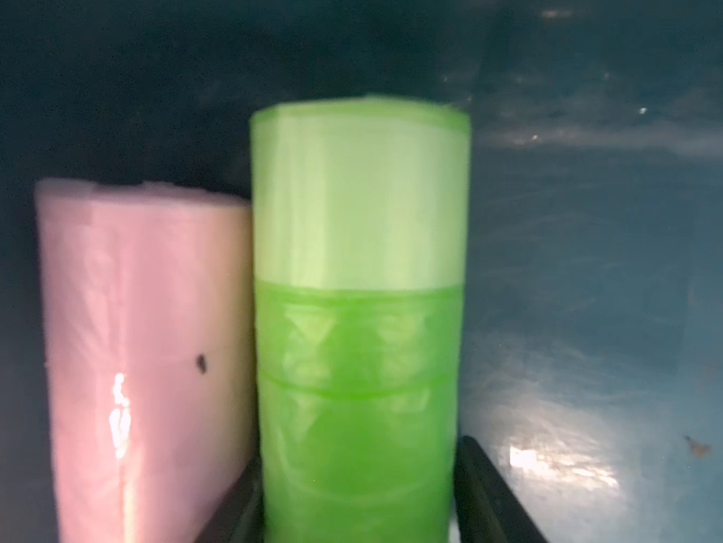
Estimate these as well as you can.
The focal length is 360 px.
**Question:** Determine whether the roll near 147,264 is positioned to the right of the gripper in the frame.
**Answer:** nope

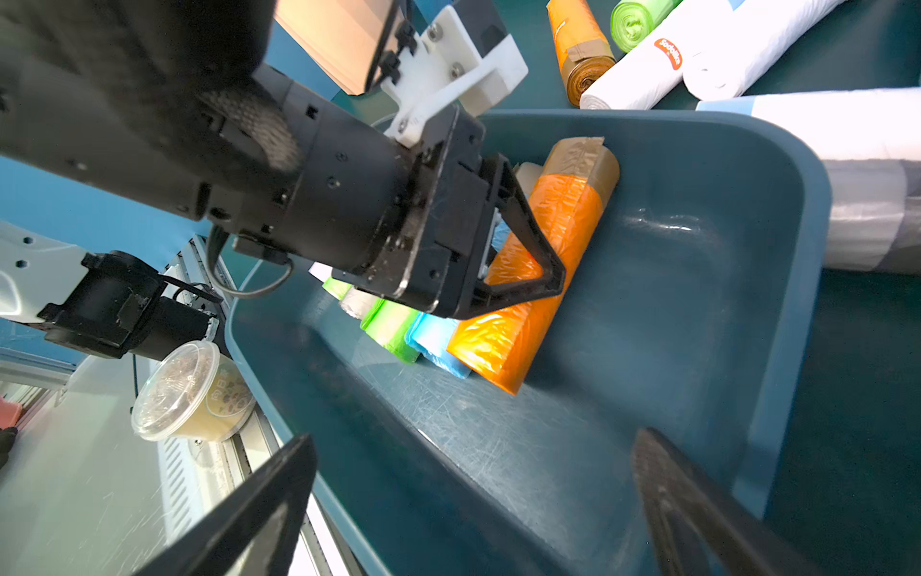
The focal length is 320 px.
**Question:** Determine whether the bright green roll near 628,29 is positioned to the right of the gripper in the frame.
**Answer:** yep

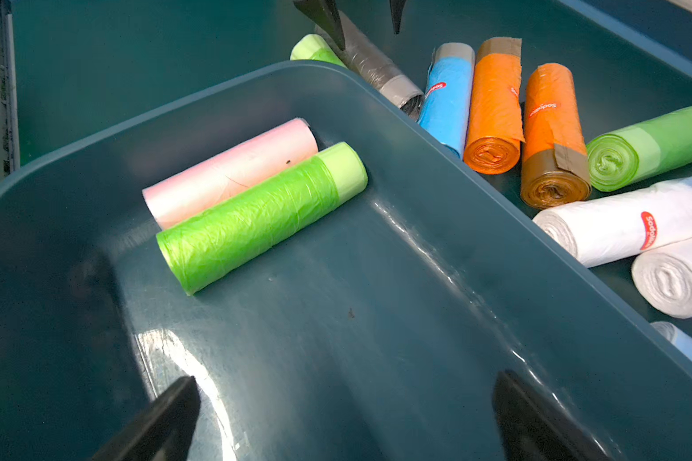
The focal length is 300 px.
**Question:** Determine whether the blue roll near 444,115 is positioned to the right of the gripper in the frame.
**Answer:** yep

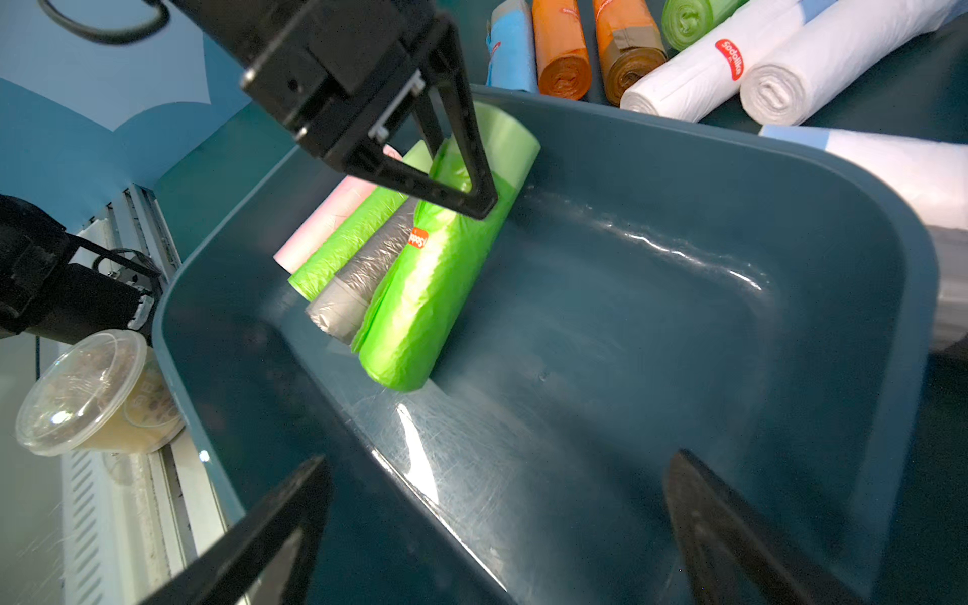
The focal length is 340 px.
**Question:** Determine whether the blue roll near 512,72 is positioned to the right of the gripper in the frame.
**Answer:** yep

